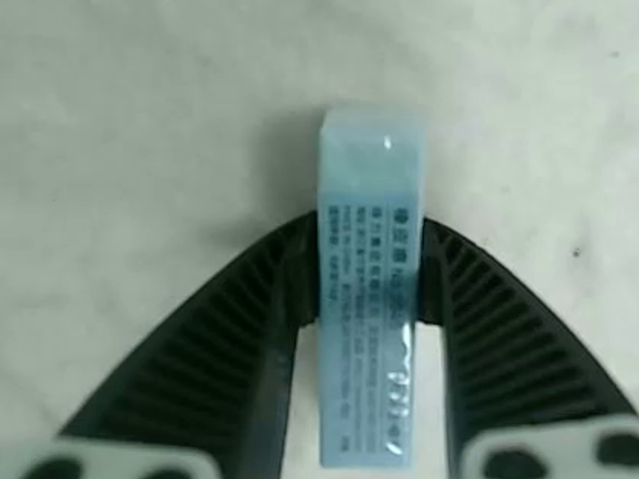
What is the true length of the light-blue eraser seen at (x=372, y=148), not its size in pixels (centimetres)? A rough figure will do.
7 cm.
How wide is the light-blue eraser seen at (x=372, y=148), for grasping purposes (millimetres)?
18 mm.
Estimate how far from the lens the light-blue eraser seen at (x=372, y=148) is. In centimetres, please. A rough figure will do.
12 cm.
